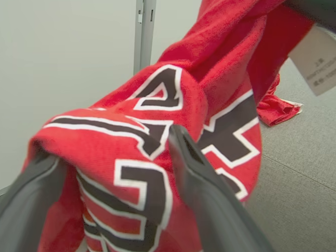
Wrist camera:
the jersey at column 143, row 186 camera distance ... 3 in.
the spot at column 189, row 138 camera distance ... 4 in.
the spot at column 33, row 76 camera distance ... 21 in.
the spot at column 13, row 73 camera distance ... 20 in.
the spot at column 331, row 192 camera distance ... 17 in.
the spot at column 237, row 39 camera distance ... 5 in.
